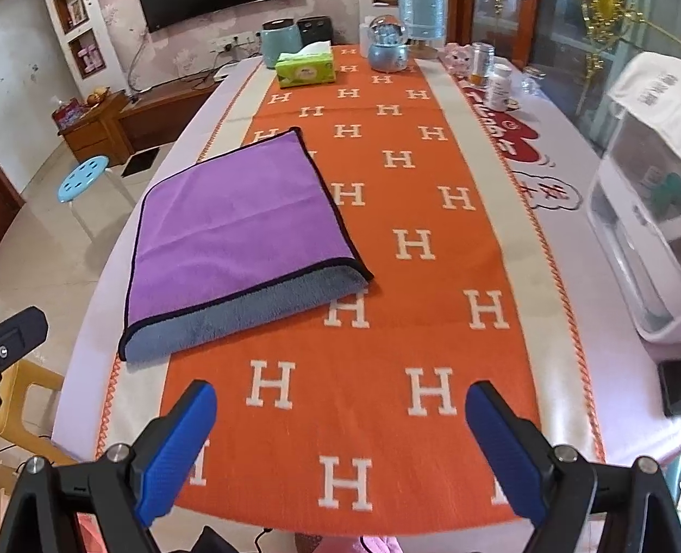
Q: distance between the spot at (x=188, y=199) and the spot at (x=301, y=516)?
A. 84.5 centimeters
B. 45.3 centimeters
B
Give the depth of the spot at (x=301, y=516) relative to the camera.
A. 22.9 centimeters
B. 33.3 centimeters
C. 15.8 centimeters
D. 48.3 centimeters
A
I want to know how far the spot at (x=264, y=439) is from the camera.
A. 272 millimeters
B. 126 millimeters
A
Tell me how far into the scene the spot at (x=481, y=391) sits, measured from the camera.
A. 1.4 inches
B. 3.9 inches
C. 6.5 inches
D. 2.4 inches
B
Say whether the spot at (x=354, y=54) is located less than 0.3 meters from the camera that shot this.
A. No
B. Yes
A
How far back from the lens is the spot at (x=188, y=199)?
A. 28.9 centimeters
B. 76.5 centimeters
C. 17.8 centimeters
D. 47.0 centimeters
D
